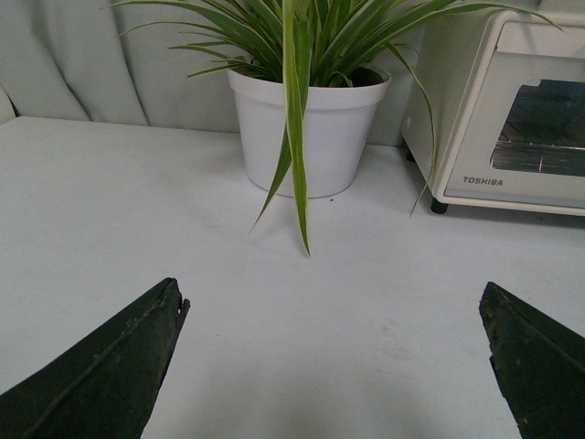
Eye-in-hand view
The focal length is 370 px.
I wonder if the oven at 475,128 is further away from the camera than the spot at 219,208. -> No.
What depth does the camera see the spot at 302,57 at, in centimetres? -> 29
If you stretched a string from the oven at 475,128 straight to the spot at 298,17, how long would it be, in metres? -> 0.19
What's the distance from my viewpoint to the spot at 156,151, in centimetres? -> 50
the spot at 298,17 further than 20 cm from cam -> Yes.
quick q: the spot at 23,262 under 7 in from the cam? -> No.
